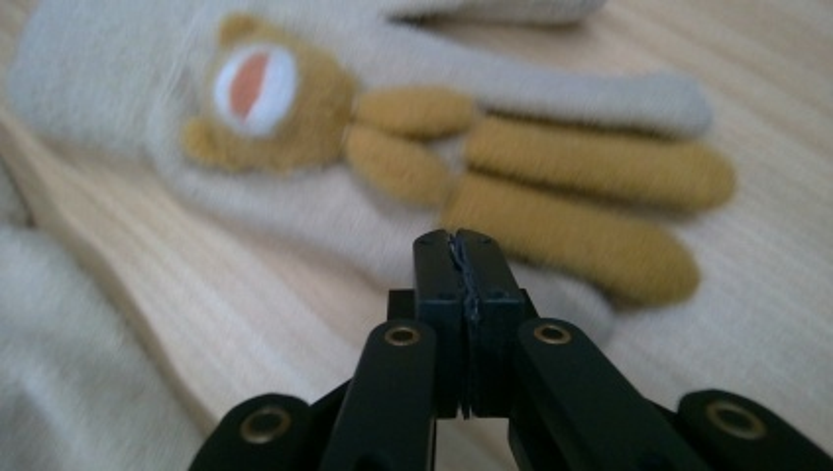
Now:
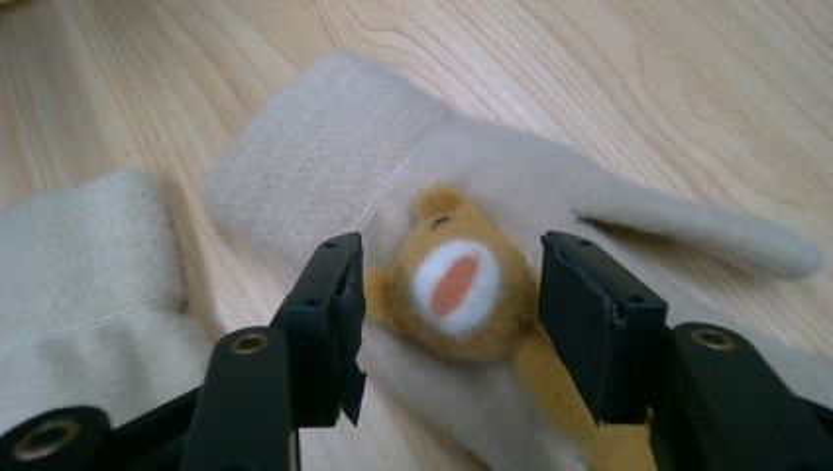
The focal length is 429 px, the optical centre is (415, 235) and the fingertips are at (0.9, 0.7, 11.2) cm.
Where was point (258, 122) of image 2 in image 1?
[40, 14]
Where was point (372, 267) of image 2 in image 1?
[192, 116]
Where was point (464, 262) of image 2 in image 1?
[253, 58]
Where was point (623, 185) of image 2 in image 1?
out of view
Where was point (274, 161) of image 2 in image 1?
[66, 45]
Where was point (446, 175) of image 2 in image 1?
[245, 9]
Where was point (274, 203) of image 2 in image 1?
[78, 86]
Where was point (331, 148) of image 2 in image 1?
[119, 14]
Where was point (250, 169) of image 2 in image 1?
[44, 61]
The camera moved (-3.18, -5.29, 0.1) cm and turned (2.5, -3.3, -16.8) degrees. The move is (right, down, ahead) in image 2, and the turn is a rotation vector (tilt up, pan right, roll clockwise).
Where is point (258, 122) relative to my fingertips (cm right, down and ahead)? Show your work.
Match in image 1: (40, 14)
Lens distortion: small
With the camera's turn undone = (40, 14) rotated by (-2.5, 3.3, 16.8) degrees = (160, -43)
Shift in y = -43 − 122 = -165 px
Pixels from centre = -43 − 235 = -278 px
Depth = (focal length × move down − pixels from centre × move ahead) ÷ shift = (429 × (-5.29) − (-278) × 0.1) ÷ (-165) = (-2269.41 − (-27.8)) ÷ (-165) = -2241.61 ÷ (-165) = 13.6 cm
Right of the camera = (x − centre x) × depth ÷ focal length = (258 − 415) × 13.6 ÷ 429 = -5.0 cm
Down from the camera = (y − centre y) × depth ÷ focal length = (122 − 235) × 13.6 ÷ 429 = -3.6 cm
Offset = (right, down, depth) − fingertips = (-5.0, -3.6, 13.6) − (0.9, 0.7, 11.2) = (-5.9, -4.3, 2.4) cm
Between the fingers? no
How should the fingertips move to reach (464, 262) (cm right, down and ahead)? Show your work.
Match in image 1: (253, 58)
Lens distortion: small
With the camera's turn undone = (253, 58) rotated by (-2.5, 3.3, 16.8) degrees = (336, 48)
Shift in y = 48 − 262 = -214 px
Pixels from centre = 48 − 235 = -187 px
Depth = (focal length × move down − pixels from centre × move ahead) ÷ shift = (429 × (-5.29) − (-187) × 0.1) ÷ (-214) = (-2269.41 − (-18.7)) ÷ (-214) = -2250.71 ÷ (-214) = 10.5 cm
Right of the camera = (x − centre x) × depth ÷ focal length = (464 − 415) × 10.5 ÷ 429 = 1.2 cm
Down from the camera = (y − centre y) × depth ÷ focal length = (262 − 235) × 10.5 ÷ 429 = 0.7 cm
Offset = (right, down, depth) − fingertips = (1.2, 0.7, 10.5) − (0.9, 0.7, 11.2) = (0.3, 0.0, -0.7) cm
Between the fingers? yes
